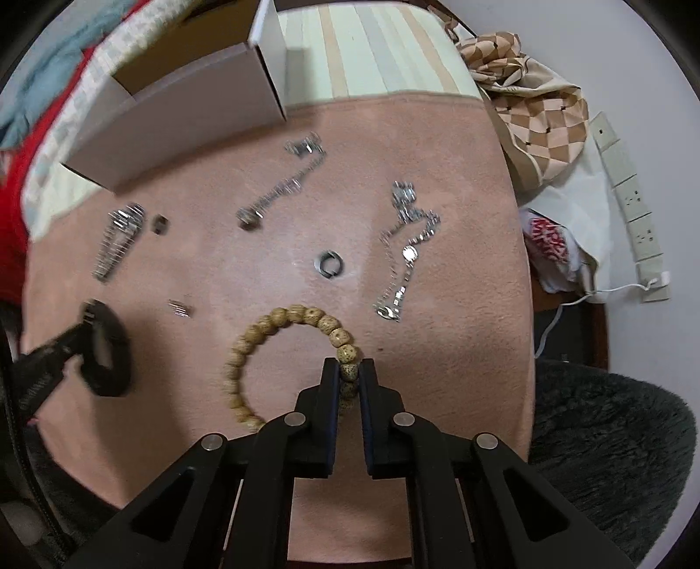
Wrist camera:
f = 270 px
Prompt: what is distance of the box located at column 174, row 127 to the camera
(in cm)
Response: 12.7 cm

Prompt: Would you say pixel column 215, row 176 sits under 6 cm away from the camera?
Response: No

Prompt: If you measured straight from the box located at column 174, row 127 to pixel column 550, row 194 with a ruler, what would you get in cm?
Response: 61.5 cm

